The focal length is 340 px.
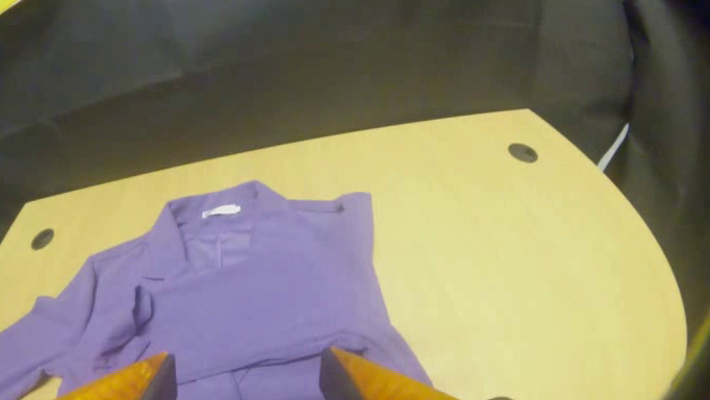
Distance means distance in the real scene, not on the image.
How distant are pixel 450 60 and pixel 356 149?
0.852 ft

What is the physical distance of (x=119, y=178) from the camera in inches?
21.54

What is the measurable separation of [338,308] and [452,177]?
297mm

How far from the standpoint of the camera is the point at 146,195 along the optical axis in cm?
49.8

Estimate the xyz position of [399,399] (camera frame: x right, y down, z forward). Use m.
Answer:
(0.023, 0.078, 0.101)

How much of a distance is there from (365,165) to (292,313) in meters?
0.30

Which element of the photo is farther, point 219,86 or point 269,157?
point 269,157

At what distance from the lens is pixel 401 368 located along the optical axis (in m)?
0.26

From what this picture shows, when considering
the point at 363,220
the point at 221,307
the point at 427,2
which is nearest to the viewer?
the point at 221,307

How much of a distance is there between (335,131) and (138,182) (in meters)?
0.39

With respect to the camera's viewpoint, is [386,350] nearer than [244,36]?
Yes

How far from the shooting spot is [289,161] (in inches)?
21.78

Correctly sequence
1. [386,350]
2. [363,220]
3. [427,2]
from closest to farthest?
1. [386,350]
2. [363,220]
3. [427,2]

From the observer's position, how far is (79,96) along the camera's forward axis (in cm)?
40.1

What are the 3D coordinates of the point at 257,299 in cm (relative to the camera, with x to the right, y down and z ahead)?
(-9.5, 11.7, 32.0)

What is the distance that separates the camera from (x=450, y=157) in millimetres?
543

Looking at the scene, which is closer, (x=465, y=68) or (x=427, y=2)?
(x=427, y=2)

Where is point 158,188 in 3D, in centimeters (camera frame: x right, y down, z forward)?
(-34.1, -2.6, 51.3)

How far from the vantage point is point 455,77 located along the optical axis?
1.896 feet

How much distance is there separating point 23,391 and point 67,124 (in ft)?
1.73

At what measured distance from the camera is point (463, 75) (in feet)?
1.90

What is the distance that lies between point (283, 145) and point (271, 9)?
27.9cm

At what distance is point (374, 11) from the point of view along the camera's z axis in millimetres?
450
